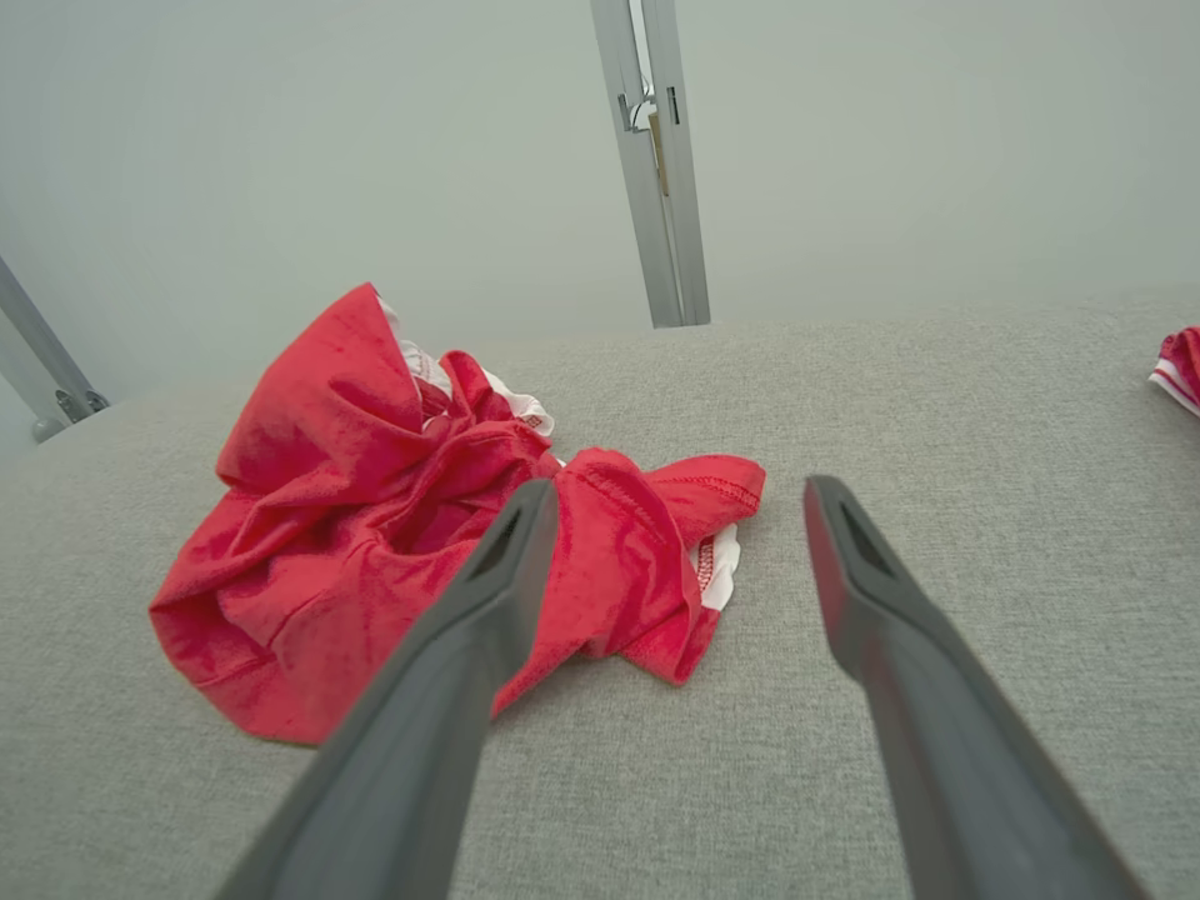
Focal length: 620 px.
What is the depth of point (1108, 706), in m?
0.18
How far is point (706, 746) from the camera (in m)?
0.19
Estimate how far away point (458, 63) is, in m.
0.66
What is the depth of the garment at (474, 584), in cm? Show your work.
Actual size ≈ 18.5 cm
Opposite edges: (216, 465), (682, 680)
Size in pixels = √((682 − 216)² + (680 − 465)²) = 513 px
Depth = focal length × actual size / size in pixels = 620 × 18.5 / 513 = 22.4 cm
